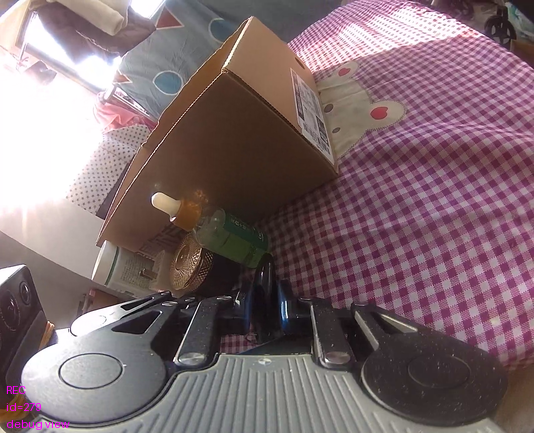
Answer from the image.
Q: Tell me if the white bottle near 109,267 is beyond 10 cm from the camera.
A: yep
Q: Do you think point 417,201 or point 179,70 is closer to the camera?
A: Point 417,201 is the nearer one.
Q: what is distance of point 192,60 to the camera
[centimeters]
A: Somewhere near 123.7 cm.
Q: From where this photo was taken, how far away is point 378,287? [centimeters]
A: Close to 11.7 cm.
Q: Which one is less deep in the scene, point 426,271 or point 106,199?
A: Closer: point 426,271
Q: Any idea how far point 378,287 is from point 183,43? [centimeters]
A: Somewhere around 162.1 cm.
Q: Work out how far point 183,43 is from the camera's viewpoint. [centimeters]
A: Estimated at 113.5 cm.
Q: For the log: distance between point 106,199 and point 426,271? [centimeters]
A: Approximately 122.2 cm.
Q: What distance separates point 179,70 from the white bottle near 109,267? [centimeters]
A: roughly 154.5 cm
